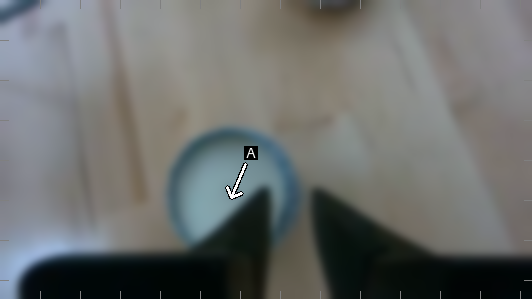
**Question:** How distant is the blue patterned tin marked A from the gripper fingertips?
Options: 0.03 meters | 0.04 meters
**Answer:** 0.03 meters

